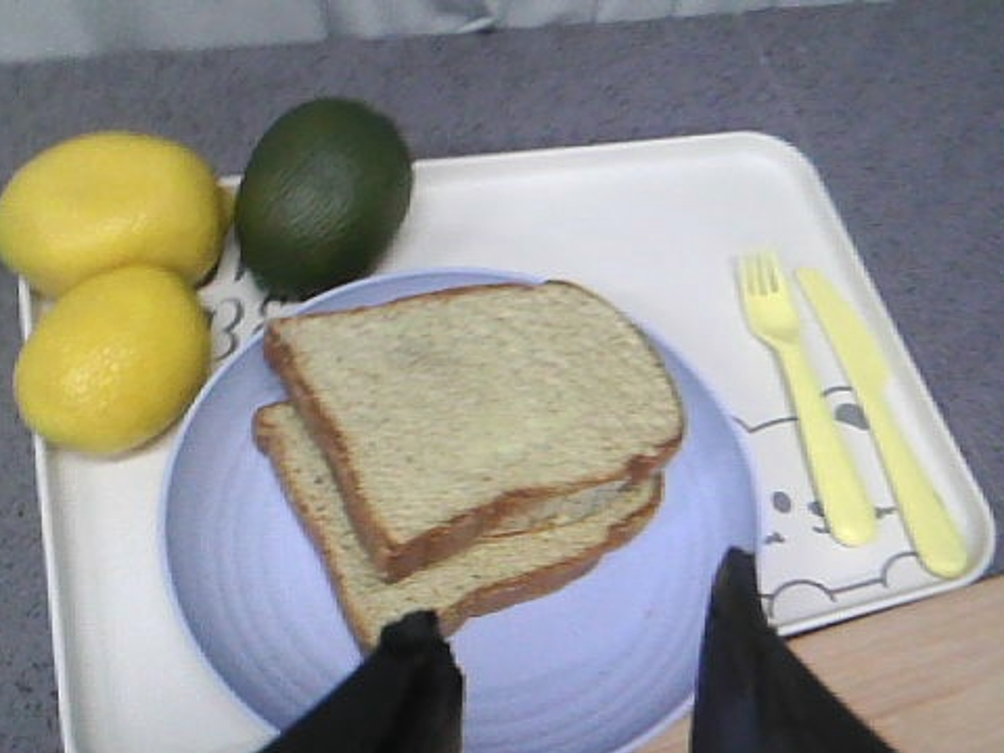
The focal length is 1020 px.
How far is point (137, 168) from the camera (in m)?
0.394
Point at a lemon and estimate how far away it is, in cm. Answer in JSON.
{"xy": [111, 364], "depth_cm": 37.0}
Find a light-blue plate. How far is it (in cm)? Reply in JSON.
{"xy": [582, 670], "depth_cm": 38.5}
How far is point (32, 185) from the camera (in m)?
0.388
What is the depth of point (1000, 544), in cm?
46.6
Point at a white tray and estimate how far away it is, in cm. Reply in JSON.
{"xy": [636, 220], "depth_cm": 51.6}
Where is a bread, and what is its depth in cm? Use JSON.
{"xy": [469, 413], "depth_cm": 36.7}
